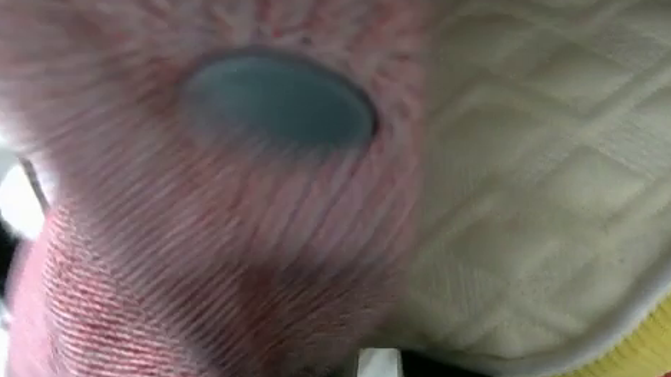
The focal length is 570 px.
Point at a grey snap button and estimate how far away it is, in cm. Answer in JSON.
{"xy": [281, 99], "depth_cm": 6.3}
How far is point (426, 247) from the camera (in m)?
0.076
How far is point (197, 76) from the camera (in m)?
0.060
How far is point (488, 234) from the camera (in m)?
0.078
